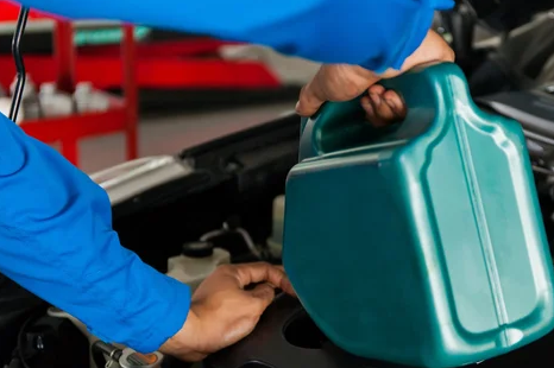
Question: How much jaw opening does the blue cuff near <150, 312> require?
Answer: I'd say 9.4 cm.

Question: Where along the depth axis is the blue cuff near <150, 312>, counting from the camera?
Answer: Close to 126.2 cm.

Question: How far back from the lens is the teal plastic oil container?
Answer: Approximately 111.2 cm.

